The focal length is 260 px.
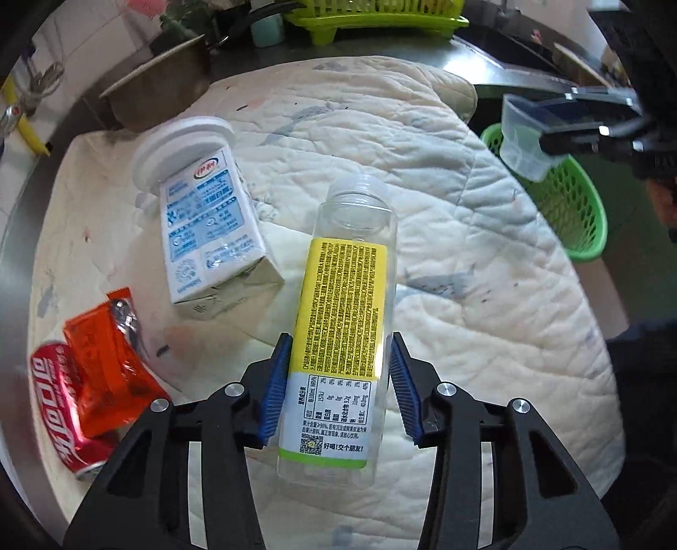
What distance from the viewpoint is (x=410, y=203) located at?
18.7 cm

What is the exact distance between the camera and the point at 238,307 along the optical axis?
0.165 m

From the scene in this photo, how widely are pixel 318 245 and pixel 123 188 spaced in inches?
11.45

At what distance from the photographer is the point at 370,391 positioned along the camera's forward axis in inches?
3.73

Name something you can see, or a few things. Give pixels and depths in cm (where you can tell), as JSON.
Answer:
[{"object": "clear bottle", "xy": [347, 322]}, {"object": "quilted mat", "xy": [466, 275], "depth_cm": 16.6}]

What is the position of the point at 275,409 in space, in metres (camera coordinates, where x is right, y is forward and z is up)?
(-0.023, 0.082, -0.048)

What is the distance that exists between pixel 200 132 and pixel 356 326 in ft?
0.536

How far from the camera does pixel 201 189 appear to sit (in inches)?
6.00

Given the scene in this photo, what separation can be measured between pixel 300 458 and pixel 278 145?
239mm

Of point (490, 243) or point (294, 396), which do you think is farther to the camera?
point (490, 243)

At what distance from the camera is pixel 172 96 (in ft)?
0.788

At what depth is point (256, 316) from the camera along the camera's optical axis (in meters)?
0.162

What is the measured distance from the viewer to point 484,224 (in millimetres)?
180

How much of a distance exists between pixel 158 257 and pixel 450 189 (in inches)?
9.86

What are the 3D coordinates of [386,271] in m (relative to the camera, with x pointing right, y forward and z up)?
(0.021, 0.116, 0.001)

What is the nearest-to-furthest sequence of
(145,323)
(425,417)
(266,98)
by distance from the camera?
(425,417) < (145,323) < (266,98)

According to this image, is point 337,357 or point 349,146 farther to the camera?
point 349,146

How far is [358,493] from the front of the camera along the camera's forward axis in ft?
0.389
